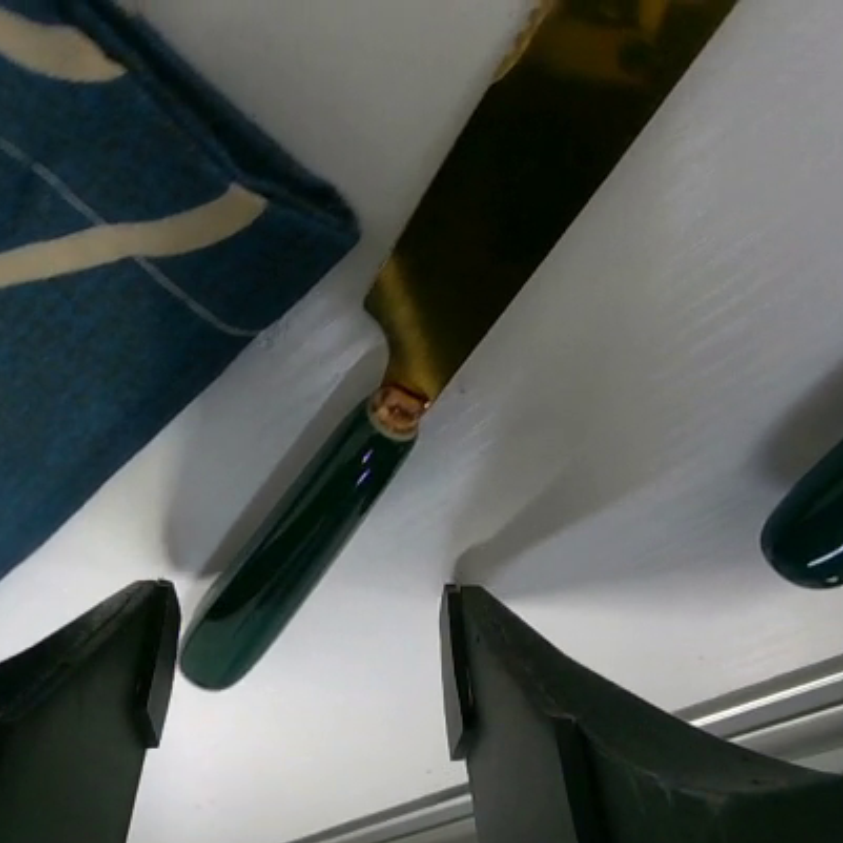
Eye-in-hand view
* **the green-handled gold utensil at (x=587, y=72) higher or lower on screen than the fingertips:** higher
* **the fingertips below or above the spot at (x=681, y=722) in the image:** above
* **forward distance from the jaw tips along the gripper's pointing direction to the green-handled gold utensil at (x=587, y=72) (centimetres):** 0.5
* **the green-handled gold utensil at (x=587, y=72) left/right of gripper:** right
